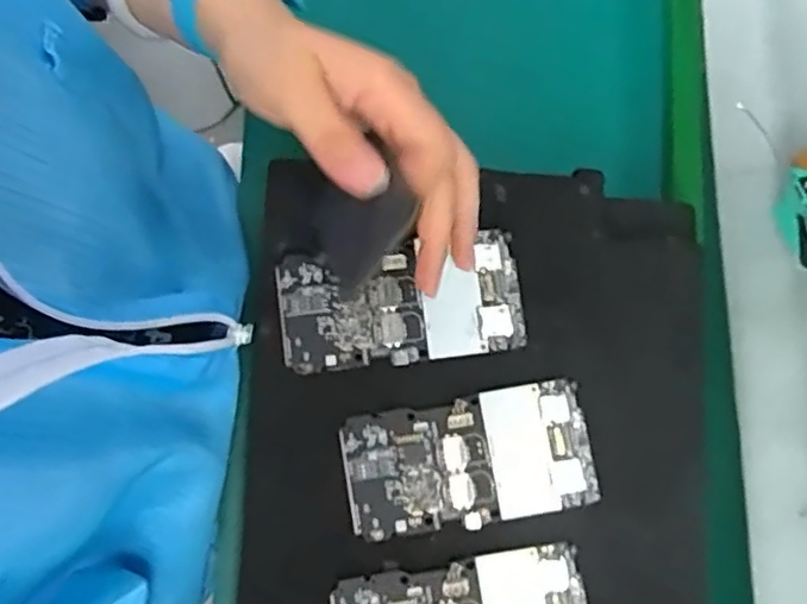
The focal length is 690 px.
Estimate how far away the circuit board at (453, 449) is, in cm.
36.4
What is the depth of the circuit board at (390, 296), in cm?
37.1
